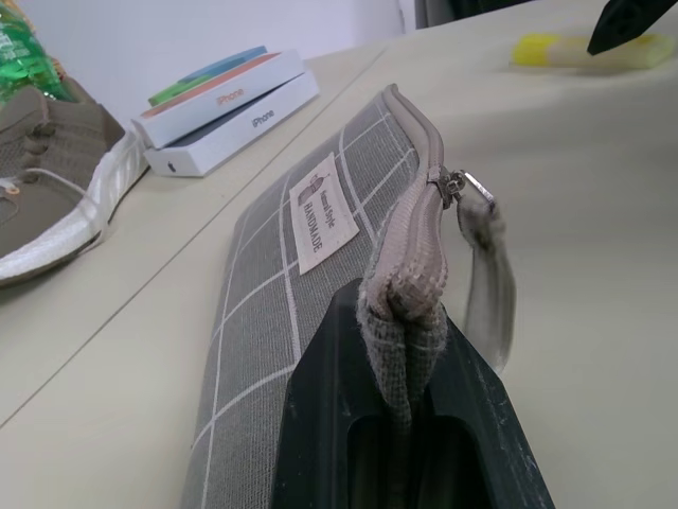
Say whether point (397, 211) sits closer to the lens than point (143, 136) does. Reply YES or NO. YES
Pick the nearer of point (289, 226) and point (378, 256). Looks like point (378, 256).
Camera distance of point (83, 351)? Roughly is fine. 22 centimetres, roughly.
How far into the scene is point (305, 90), counting from the camera? Roughly is fine. About 45 centimetres.
Estimate the camera's range to point (119, 352). Roughly is fine. I'd estimate 21 centimetres.
Report the point-to-point distance between point (119, 352) and point (378, 256). Roughly is fine. About 18 centimetres apart.
